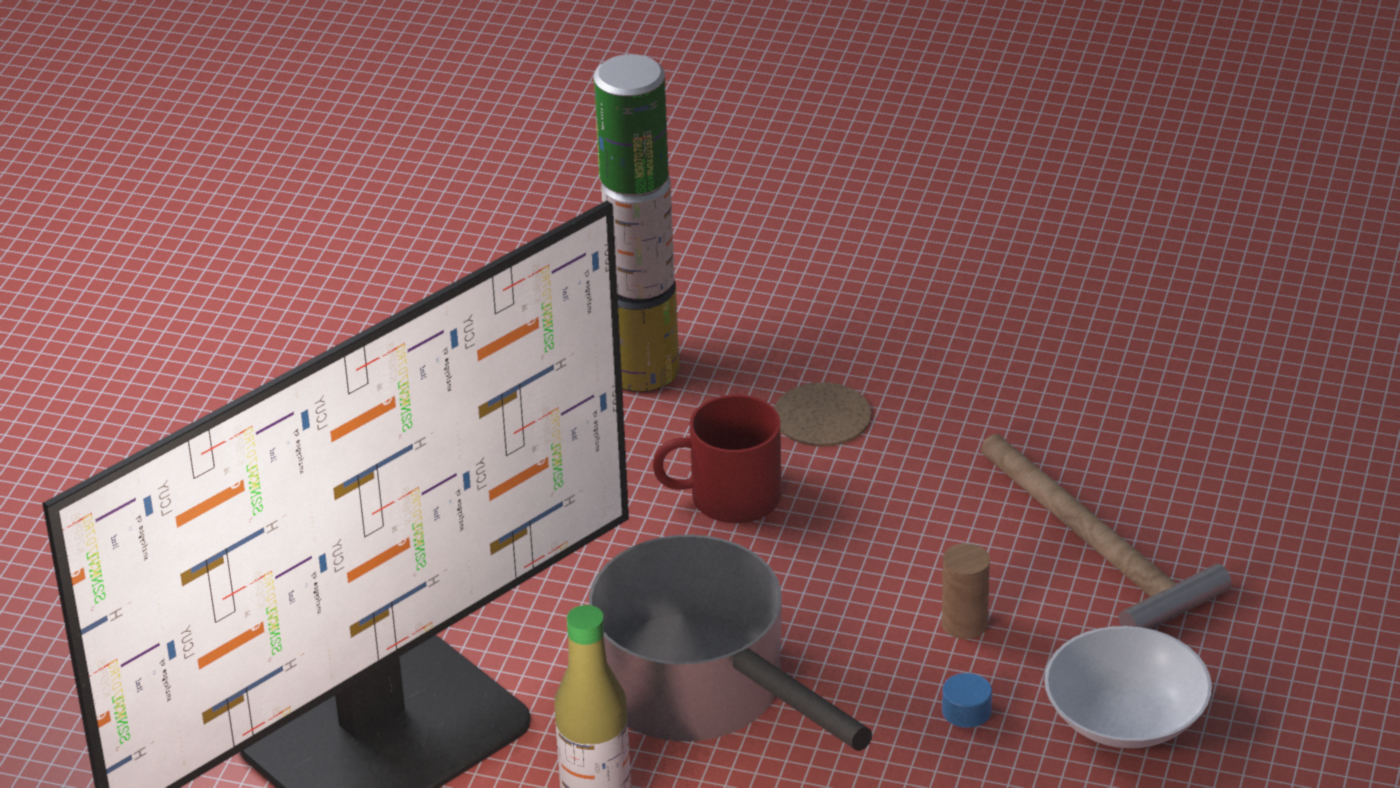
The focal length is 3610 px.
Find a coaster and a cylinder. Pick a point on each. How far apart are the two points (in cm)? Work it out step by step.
Coaster: at (823, 414), depth ≈ 350.6 cm
Cylinder: at (965, 590), depth ≈ 322.0 cm
Offset across the image ≈ 19.5 cm
Depth offset = 350.6 - 322.0 = 28.6 cm
Total distance = √(offset across the image² + depth offset²) = √(19.5² + 28.6²) = 34.6 cm
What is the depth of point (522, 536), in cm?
317.4
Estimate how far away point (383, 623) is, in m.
3.098
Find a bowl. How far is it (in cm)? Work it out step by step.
Pixel: (1127, 686)
Opposite edges: (1045, 687), (1210, 687)
Span in pixels = 1210 - 1045 = 165 px
Actual span ≈ 14.4 cm
Distance from the camera = focal length · actual span / span in pixels = 3610 · 14.4 / 165 = 315.1 cm
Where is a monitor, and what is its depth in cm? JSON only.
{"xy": [350, 537], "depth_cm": 301.6}
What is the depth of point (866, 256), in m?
3.711
